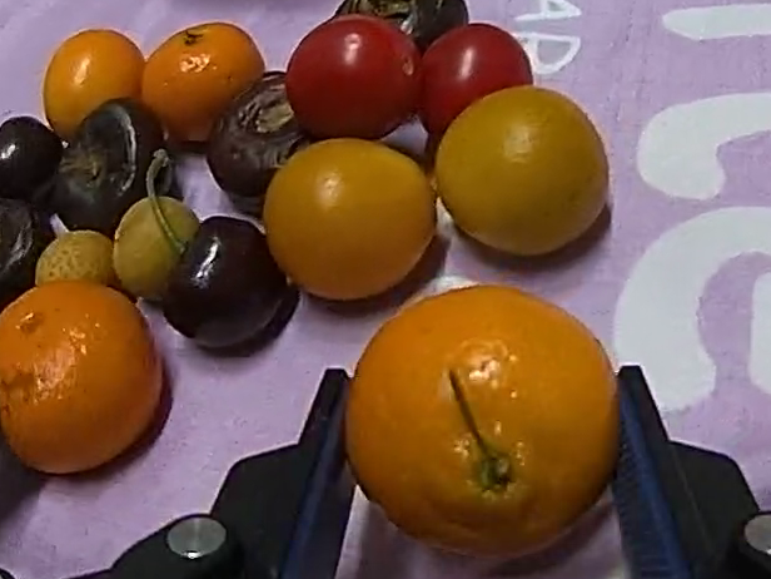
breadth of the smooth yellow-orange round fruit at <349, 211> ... 0.037m.
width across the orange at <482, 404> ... 0.038m.
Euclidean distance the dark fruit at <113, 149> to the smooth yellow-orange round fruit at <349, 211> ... 0.082m.
